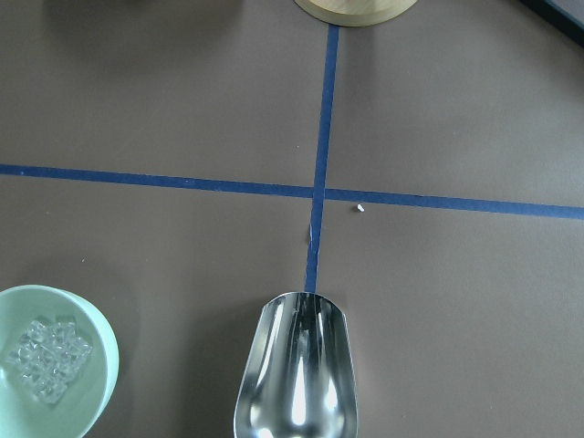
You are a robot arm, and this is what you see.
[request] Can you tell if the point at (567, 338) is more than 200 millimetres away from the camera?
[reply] Yes
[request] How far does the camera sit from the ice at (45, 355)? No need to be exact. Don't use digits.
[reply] Three hundred eighty-two millimetres
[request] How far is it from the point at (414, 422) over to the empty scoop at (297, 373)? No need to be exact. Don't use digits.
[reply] One hundred eleven millimetres
